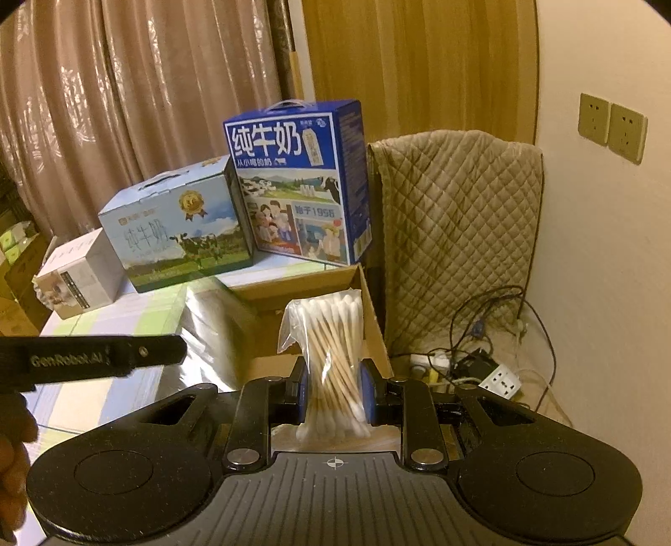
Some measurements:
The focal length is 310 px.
Along the camera's viewing axis, the power strip located at (499, 380) is 588 millimetres out.
The z-distance from the camera to the wood-panelled strip located at (420, 67) is 462 millimetres.
The direct distance between the quilted beige cover located at (457, 235) and the wood-panelled strip located at (420, 67) works out to 355 millimetres.
The image puts the quilted beige cover located at (457, 235) at a depth of 627 millimetres.
From the camera, point (587, 186) is more distant than point (260, 316) by 68 millimetres.
The depth of point (556, 116) exceeds that of point (240, 410) by 390 millimetres.
